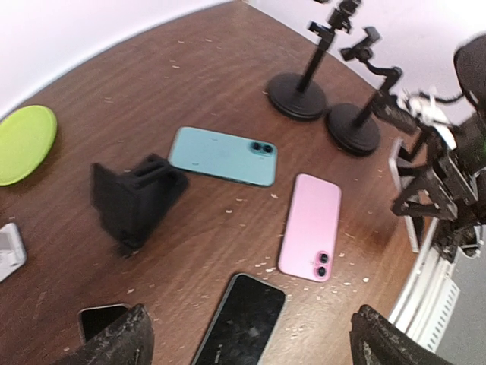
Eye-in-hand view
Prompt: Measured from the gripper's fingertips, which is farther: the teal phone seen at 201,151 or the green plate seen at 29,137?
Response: the green plate

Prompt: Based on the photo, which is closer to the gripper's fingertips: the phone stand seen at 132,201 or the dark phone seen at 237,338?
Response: the phone stand

